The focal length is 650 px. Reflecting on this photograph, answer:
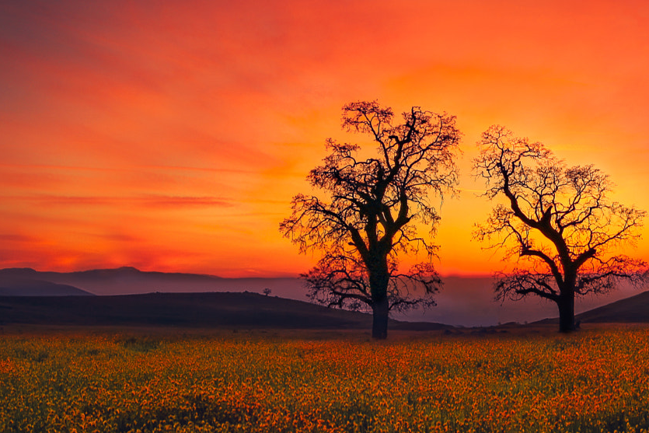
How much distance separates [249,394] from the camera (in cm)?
1223

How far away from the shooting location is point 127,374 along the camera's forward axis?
54.2ft

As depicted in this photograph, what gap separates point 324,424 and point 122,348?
18793 millimetres

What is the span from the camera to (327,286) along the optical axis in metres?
33.4

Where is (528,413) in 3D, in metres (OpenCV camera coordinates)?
(3.28, 3.19, 9.76)

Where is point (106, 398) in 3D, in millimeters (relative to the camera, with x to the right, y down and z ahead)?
(-3781, 3399, 12682)

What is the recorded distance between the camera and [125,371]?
56.1 feet

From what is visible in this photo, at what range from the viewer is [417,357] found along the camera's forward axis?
59.6 feet

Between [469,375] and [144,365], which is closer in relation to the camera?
[469,375]

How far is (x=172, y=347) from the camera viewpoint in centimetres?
2758

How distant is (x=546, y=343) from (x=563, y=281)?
35.2ft

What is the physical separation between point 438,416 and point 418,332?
37796 mm

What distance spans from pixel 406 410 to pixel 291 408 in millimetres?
1935

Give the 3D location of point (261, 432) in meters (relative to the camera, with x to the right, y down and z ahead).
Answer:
(-0.80, 3.11, 9.35)

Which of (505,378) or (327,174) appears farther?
(327,174)

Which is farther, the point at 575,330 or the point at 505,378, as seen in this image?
the point at 575,330

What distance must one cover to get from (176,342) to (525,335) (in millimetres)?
16621

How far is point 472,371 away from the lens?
49.7ft

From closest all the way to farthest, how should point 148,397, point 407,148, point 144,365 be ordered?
1. point 148,397
2. point 144,365
3. point 407,148

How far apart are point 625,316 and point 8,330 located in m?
55.1

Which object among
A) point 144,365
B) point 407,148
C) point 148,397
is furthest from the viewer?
point 407,148

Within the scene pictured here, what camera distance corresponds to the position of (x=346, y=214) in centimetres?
3238

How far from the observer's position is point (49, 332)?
2277 inches
